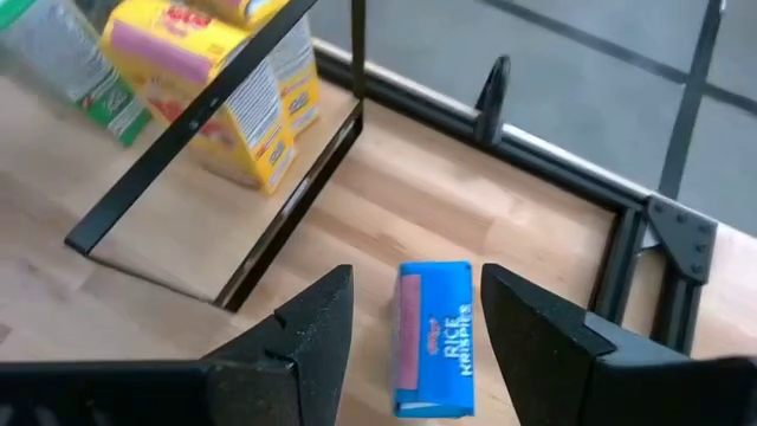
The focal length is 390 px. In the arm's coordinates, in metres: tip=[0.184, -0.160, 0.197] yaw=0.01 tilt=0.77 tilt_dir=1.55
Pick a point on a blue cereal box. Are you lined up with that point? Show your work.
Blue cereal box: at (432, 344)
Spot straight below the gripper: (402, 321)
Gap right in the image ≈ 0.014 m
Gap up in the image ≈ -0.011 m
Image right, in the arm's axes = (cos(yaw), sin(yaw)) = (cos(0.01), sin(0.01)) = (1.000, 0.010)
Image up, in the arm's axes = (-sin(yaw), cos(yaw)) = (-0.010, 1.000)
Move = gap right × image right + gap up × image up = 0.014 × (1.000, 0.010) + (-0.011) × (-0.010, 1.000) = (0.014, -0.011) m
Target = tip + move = (0.184, -0.160) + (0.014, -0.011) = (0.198, -0.171) m
Length of the move = √(0.014² + (-0.011)²) = 0.018 m
Lined up (within 0.02 m)? 0.018 < 0.02, so yes
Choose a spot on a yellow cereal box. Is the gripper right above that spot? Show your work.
Yellow cereal box: at (169, 46)
Spot straight below the gripper: (402, 321)
Gap right in the image ≈ -0.114 m
Gap up in the image ≈ 0.118 m
Image right, in the arm's axes = (cos(yaw), sin(yaw)) = (cos(0.01), sin(0.01)) = (1.000, 0.010)
Image up, in the arm's axes = (-sin(yaw), cos(yaw)) = (-0.010, 1.000)
Move = gap right × image right + gap up × image up = -0.114 × (1.000, 0.010) + 0.118 × (-0.010, 1.000) = (-0.115, 0.117) m
Target = tip + move = (0.184, -0.160) + (-0.115, 0.117) = (0.069, -0.043) m
Length of the move = √((-0.115)² + 0.117²) = 0.164 m
Lined up (within 0.02 m)? 0.164 ≥ 0.02, so no
